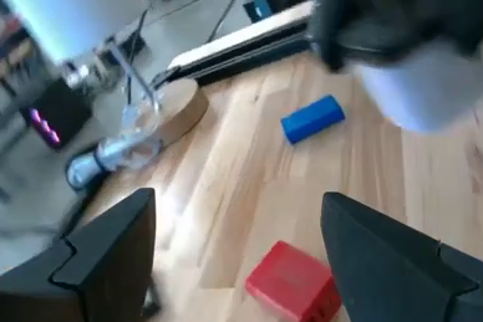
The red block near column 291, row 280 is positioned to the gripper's right.
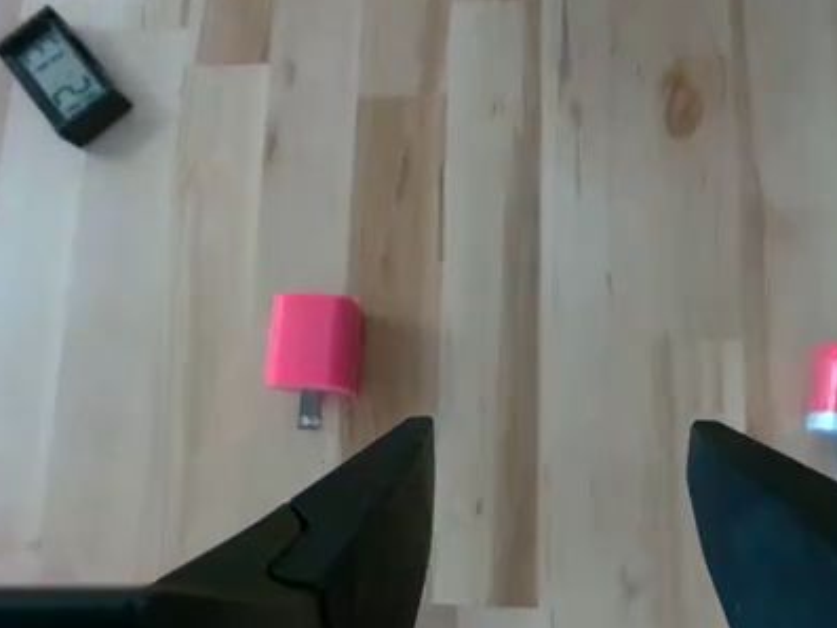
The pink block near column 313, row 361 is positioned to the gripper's left.
